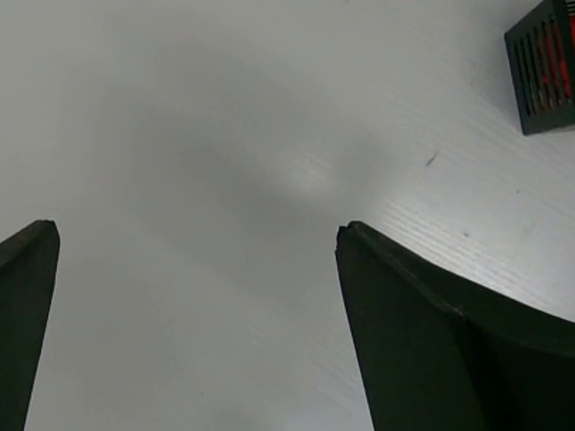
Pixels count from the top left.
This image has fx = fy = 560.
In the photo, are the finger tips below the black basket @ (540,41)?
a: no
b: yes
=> b
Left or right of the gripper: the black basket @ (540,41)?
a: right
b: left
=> a
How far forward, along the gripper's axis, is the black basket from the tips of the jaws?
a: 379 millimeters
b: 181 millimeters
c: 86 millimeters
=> b
